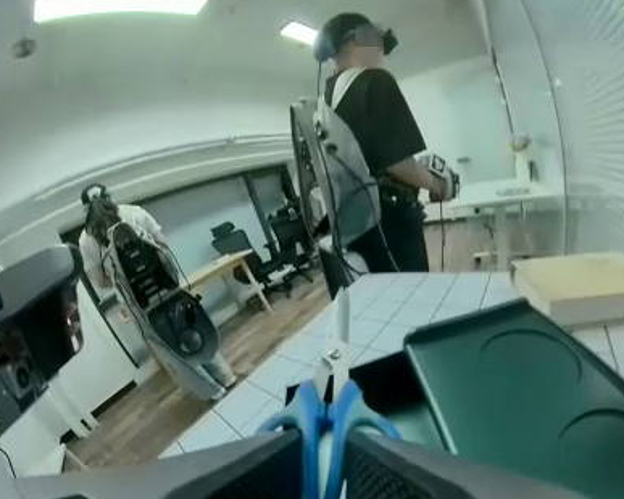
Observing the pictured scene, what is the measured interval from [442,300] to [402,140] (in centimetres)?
41.9

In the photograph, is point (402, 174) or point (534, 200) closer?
point (402, 174)

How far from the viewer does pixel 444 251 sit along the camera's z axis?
2.782 meters

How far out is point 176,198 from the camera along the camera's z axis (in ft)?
10.772

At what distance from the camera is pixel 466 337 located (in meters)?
0.192

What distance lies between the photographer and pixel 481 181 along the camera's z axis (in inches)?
137.77

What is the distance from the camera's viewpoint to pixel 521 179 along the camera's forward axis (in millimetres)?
1487

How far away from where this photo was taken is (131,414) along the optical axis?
5.559 feet

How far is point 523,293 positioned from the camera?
0.312 meters

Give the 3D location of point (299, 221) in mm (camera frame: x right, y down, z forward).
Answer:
(-166, -366, 3200)

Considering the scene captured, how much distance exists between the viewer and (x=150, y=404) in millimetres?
1770

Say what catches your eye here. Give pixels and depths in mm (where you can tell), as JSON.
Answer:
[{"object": "person", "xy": [366, 142], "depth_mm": 631}, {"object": "pale flat block", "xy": [587, 285]}, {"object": "blades", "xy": [337, 321]}]

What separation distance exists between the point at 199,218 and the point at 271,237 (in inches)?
50.22

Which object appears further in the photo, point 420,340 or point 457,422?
point 420,340

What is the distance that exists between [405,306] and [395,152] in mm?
404

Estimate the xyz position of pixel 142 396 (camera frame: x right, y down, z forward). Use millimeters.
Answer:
(-1813, 1412, 1937)

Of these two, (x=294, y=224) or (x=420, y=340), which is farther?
(x=294, y=224)

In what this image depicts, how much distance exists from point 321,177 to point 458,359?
1.808ft
